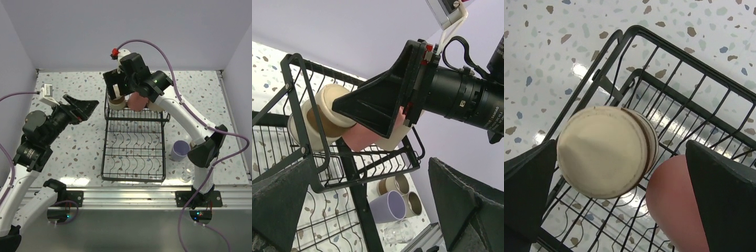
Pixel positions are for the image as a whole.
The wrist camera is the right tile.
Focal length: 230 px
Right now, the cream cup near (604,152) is 0.5 inches from the gripper tips.
